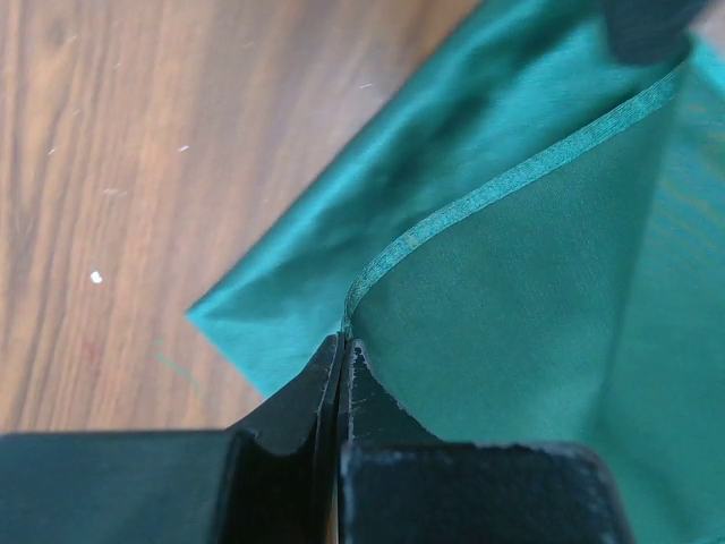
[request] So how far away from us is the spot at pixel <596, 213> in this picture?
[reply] Its depth is about 18.5 cm.
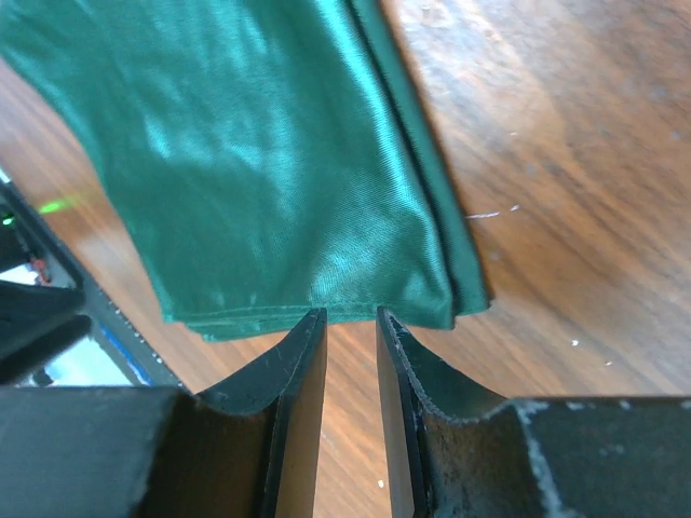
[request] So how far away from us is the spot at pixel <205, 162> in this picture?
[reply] Its depth is about 22.0 cm.
